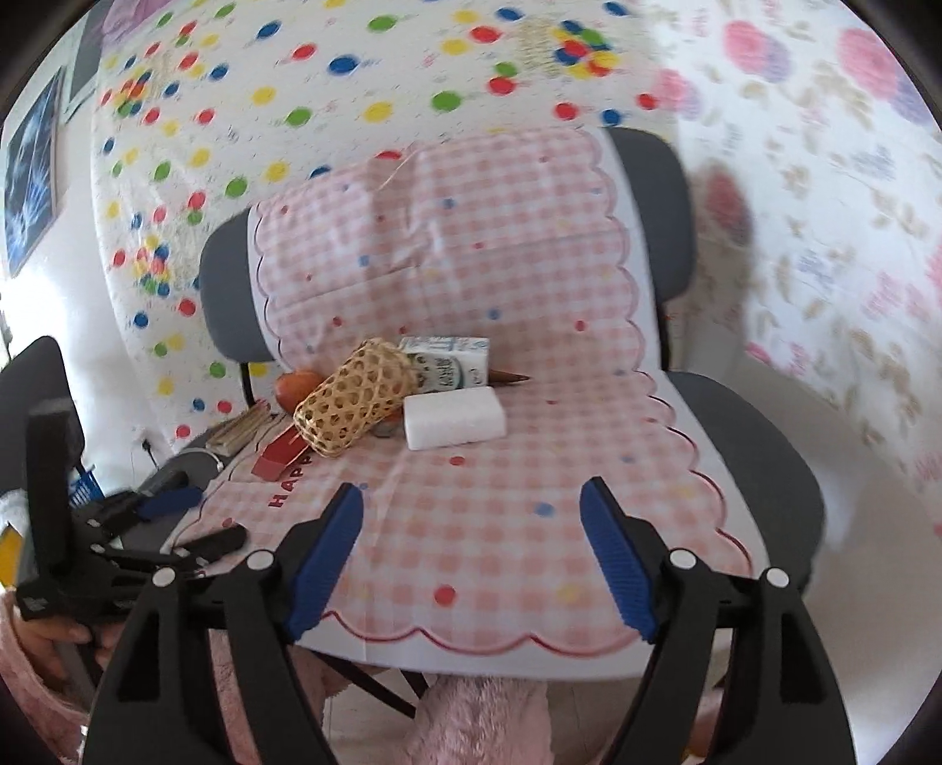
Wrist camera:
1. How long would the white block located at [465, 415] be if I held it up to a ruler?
around 10.0 centimeters
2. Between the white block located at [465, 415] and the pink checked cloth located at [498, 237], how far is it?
around 23.5 centimeters
